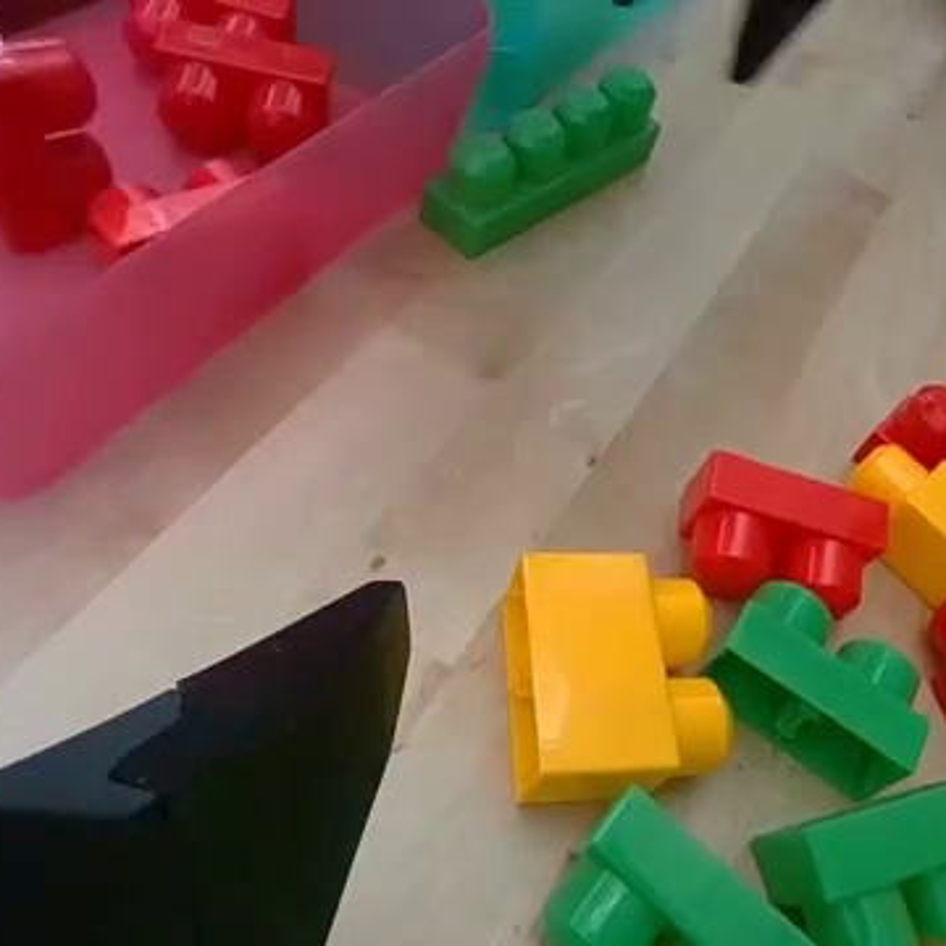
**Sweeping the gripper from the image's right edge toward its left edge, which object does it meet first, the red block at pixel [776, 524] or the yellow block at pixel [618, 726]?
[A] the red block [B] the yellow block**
[A] the red block

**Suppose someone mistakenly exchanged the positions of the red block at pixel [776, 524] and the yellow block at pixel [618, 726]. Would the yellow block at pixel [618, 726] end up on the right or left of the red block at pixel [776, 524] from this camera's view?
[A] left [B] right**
[B] right

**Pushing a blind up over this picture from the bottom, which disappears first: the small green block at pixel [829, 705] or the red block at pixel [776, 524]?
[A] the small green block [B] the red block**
[A] the small green block

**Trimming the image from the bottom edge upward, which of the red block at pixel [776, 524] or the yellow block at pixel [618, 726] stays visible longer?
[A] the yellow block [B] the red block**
[B] the red block

